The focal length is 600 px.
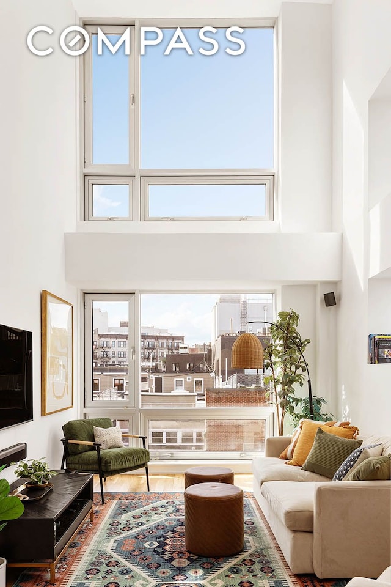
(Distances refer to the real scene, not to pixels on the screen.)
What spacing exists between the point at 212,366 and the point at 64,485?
10.4 feet

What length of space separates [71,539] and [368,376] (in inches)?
113

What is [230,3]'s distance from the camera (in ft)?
22.8

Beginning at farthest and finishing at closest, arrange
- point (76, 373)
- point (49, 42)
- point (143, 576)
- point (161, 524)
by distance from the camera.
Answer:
point (76, 373) → point (49, 42) → point (161, 524) → point (143, 576)

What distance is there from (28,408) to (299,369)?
332 centimetres

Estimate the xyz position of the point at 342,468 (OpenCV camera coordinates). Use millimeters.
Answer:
(1027, 1219, 4184)

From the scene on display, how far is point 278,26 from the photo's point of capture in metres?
7.15

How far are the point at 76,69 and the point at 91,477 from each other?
4.64 m

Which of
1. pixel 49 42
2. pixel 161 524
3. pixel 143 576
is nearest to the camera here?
pixel 143 576

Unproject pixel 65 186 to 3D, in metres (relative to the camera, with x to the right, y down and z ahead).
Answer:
(-1.36, -1.12, 6.27)

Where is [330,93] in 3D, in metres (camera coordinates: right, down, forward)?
(1.56, -2.31, 6.92)

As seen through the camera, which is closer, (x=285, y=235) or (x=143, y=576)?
(x=143, y=576)

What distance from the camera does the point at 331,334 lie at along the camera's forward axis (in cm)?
663

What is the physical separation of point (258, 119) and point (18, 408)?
4630mm

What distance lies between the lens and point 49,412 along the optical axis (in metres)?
5.37

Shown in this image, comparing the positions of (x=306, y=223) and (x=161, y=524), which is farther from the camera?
(x=306, y=223)

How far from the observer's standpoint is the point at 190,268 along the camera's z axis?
6.26 meters

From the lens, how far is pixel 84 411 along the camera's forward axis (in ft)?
23.2

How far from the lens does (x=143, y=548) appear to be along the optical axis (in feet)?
13.9

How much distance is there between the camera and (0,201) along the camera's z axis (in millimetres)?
4152

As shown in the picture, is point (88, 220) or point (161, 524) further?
point (88, 220)

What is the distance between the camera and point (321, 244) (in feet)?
20.7

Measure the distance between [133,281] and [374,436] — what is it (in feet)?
9.87
